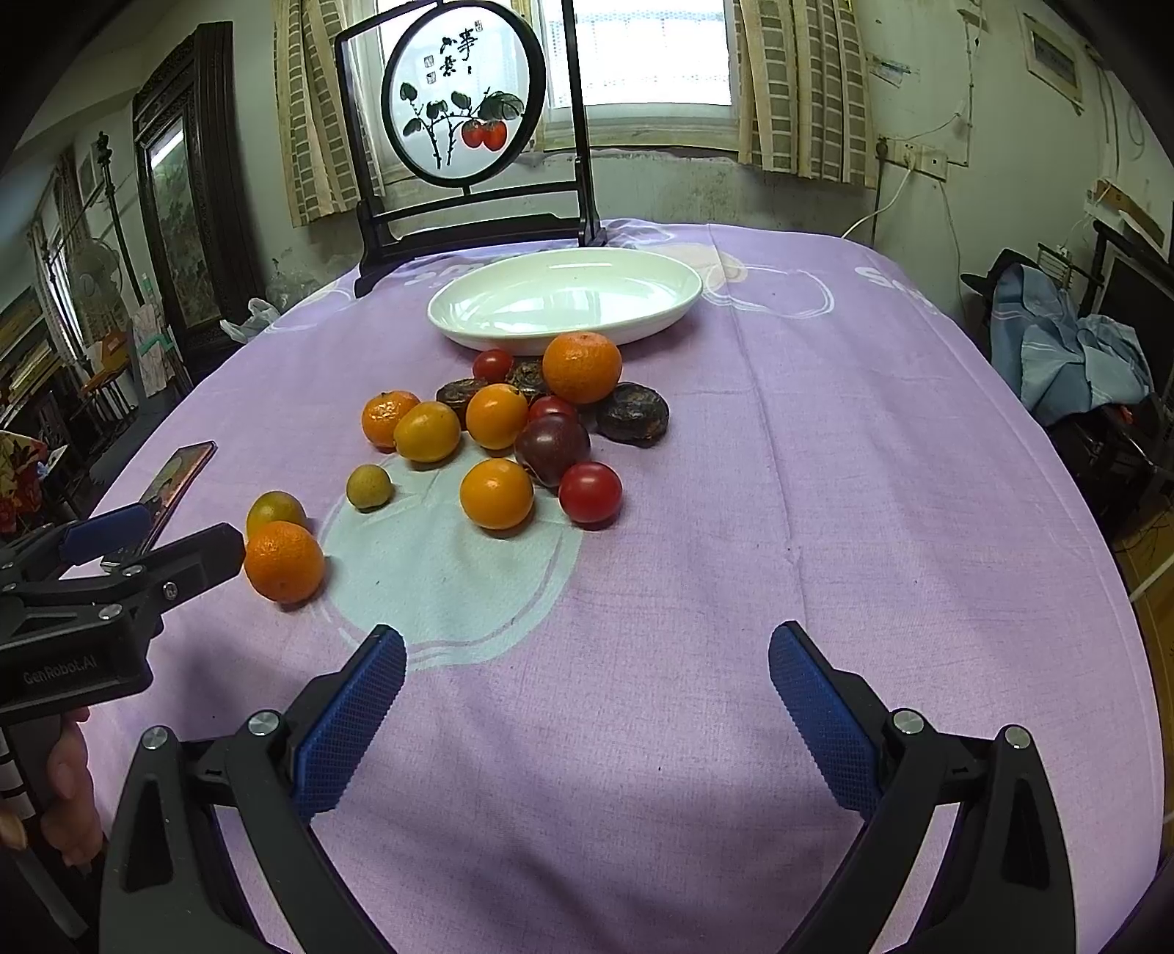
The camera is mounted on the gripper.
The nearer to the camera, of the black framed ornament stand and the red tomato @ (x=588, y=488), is the red tomato.
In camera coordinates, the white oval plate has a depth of 16.5 in.
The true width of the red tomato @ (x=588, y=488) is 1.2 in.
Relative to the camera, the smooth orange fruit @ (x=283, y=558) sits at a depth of 7.1 in.
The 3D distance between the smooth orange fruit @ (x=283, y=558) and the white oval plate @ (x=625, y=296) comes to 14.9 in.
